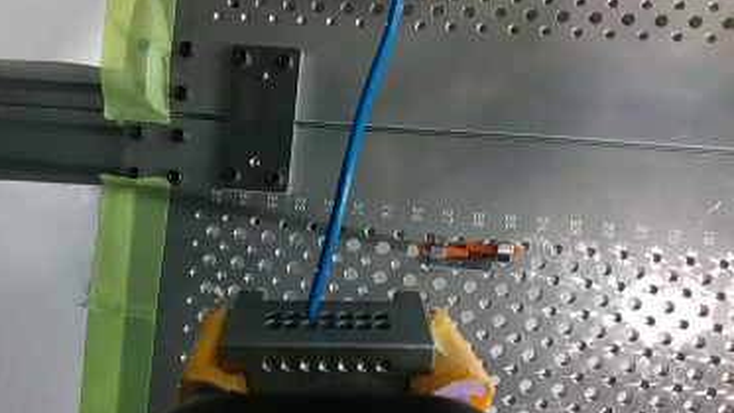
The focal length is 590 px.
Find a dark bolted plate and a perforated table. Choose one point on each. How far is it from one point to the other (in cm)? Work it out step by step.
Dark bolted plate: pixel (260, 117), depth ~ 40.8 cm
Perforated table: pixel (589, 386), depth ~ 38.0 cm
Offset across the image ~ 27.8 cm
Depth offset = 40.8 - 38.0 = 2.8 cm
Total distance = sqrt(offset across the image**2 + depth offset**2) = sqrt(27.8**2 + 2.8**2) = 27.9 cm
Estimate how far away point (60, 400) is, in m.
0.429
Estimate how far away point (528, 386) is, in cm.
38.6
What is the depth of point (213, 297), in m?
0.414
